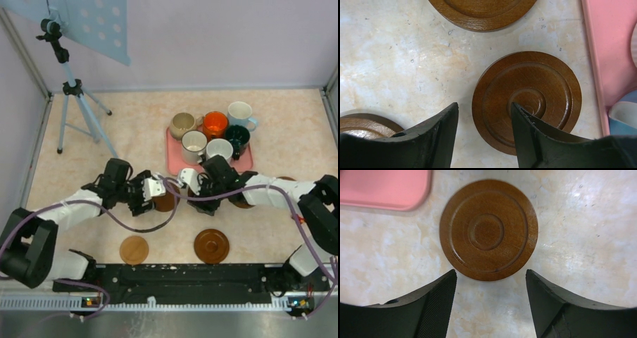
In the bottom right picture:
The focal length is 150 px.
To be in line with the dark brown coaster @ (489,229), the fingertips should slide 0.2 centimetres to the left.
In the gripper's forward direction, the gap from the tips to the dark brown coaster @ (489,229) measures 4.5 centimetres.
